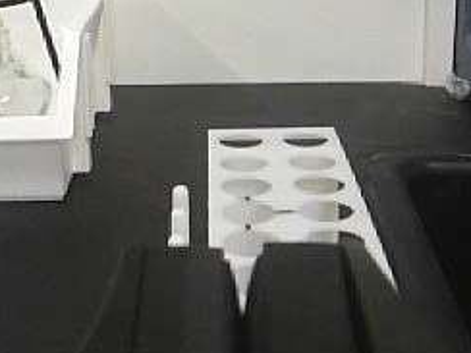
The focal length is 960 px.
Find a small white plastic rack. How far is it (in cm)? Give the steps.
Location: (282, 184)
Edges: (209, 219), (362, 197)
Size in pixels = √((362 − 209)² + (219 − 197)²) = 155 px
Actual size ≈ 7.2 cm
Distance from the camera = focal length × actual size ÷ size in pixels = 960 × 7.2 ÷ 155 = 44.6 cm
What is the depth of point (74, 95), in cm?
63.0
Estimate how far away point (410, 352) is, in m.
0.09
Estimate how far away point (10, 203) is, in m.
0.65
